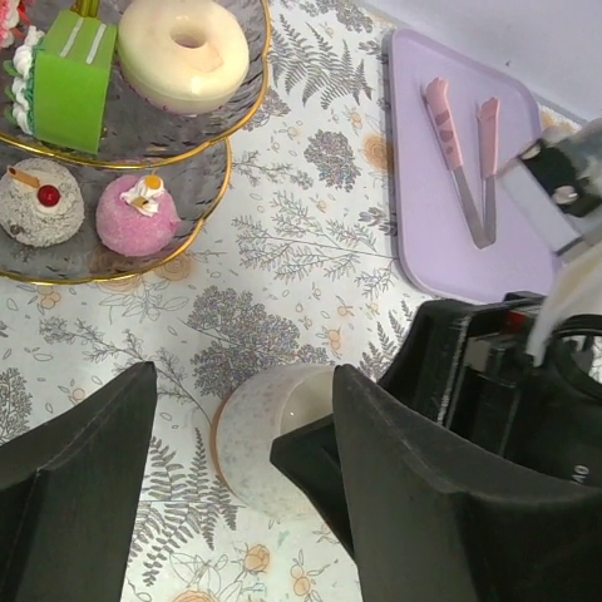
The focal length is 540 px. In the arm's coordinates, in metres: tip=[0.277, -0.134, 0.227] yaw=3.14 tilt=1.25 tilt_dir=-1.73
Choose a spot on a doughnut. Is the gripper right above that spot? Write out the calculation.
Doughnut: at (182, 43)
Where the gripper would land: (102, 443)
Error right in the picture ~ -0.002 m
Error up in the picture ~ 0.187 m
Picture right, in the arm's axes = (cos(yaw), sin(yaw)) = (cos(3.14), sin(3.14)) = (-1.000, 0.002)
Picture up, in the arm's axes = (-sin(yaw), cos(yaw)) = (-0.002, -1.000)
Move = error right * picture right + error up * picture up = -0.002 * (-1.000, 0.002) + 0.187 * (-0.002, -1.000) = (0.002, -0.187) m
Goal = tip + move = (0.277, -0.134) + (0.002, -0.187) = (0.279, -0.321) m
Length of the move = sqrt(0.002**2 + (-0.187)**2) = 0.187 m
Lined up (within 0.02 m)? 0.187 >= 0.02, so no
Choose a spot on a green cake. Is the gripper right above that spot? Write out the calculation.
Green cake: at (60, 63)
Where the gripper would land: (102, 443)
Error right in the picture ~ -0.058 m
Error up in the picture ~ 0.137 m
Picture right, in the arm's axes = (cos(yaw), sin(yaw)) = (cos(3.14), sin(3.14)) = (-1.000, 0.002)
Picture up, in the arm's axes = (-sin(yaw), cos(yaw)) = (-0.002, -1.000)
Move = error right * picture right + error up * picture up = -0.058 * (-1.000, 0.002) + 0.137 * (-0.002, -1.000) = (0.058, -0.137) m
Goal = tip + move = (0.277, -0.134) + (0.058, -0.137) = (0.335, -0.271) m
Length of the move = sqrt(0.058**2 + (-0.137)**2) = 0.149 m
Lined up (within 0.02 m)? 0.149 >= 0.02, so no
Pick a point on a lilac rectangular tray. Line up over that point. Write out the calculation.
Lilac rectangular tray: at (455, 270)
Where the gripper would land: (102, 443)
Error right in the picture ~ 0.317 m
Error up in the picture ~ 0.175 m
Picture right, in the arm's axes = (cos(yaw), sin(yaw)) = (cos(3.14), sin(3.14)) = (-1.000, 0.002)
Picture up, in the arm's axes = (-sin(yaw), cos(yaw)) = (-0.002, -1.000)
Move = error right * picture right + error up * picture up = 0.317 * (-1.000, 0.002) + 0.175 * (-0.002, -1.000) = (-0.317, -0.174) m
Goal = tip + move = (0.277, -0.134) + (-0.317, -0.174) = (-0.040, -0.308) m
Length of the move = sqrt((-0.317)**2 + (-0.174)**2) = 0.362 m
Lined up before the move (within 0.02 m)? 0.362 >= 0.02, so no
